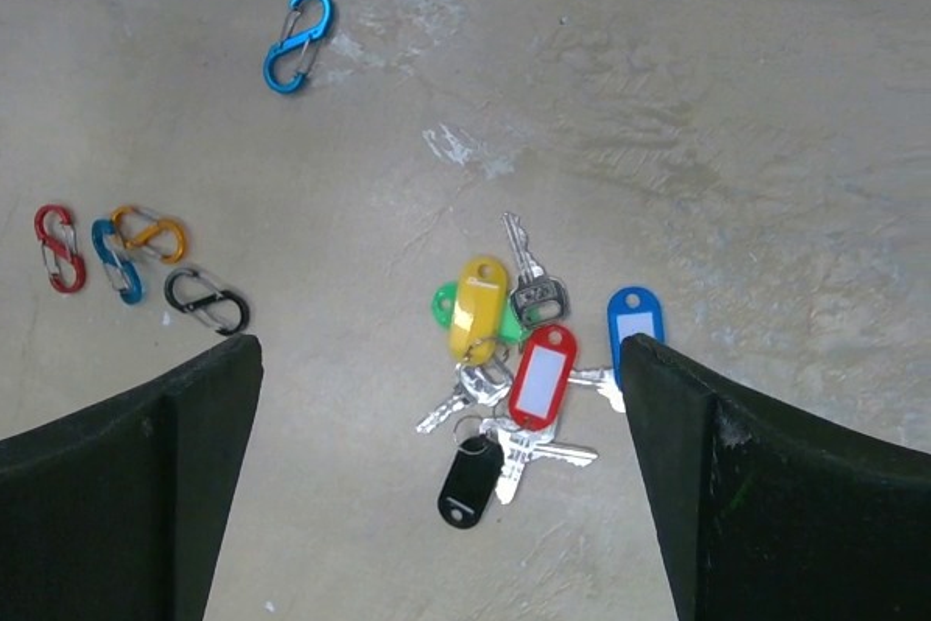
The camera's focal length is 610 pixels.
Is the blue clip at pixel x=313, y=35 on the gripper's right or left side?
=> Going by the photo, left.
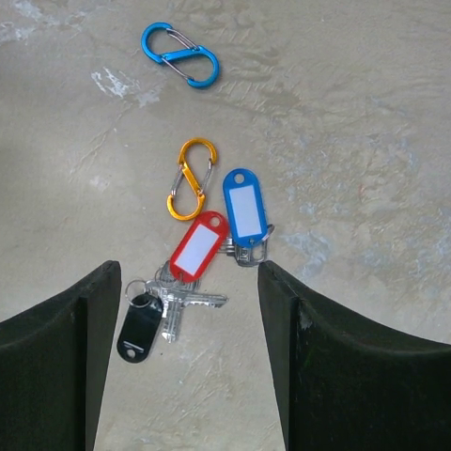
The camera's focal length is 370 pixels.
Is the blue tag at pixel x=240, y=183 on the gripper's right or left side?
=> Going by the photo, right.
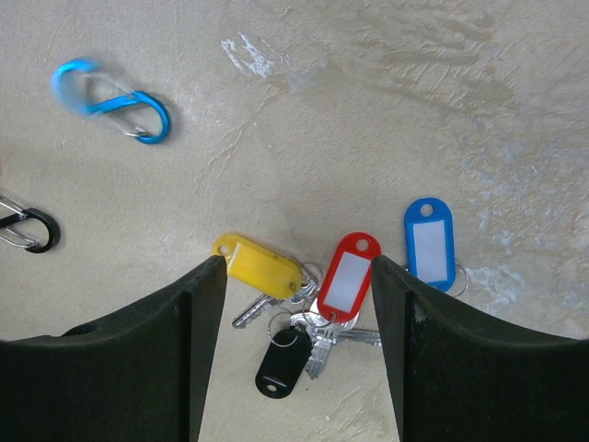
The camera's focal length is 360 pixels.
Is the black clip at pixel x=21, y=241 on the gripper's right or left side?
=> Going by the photo, left.
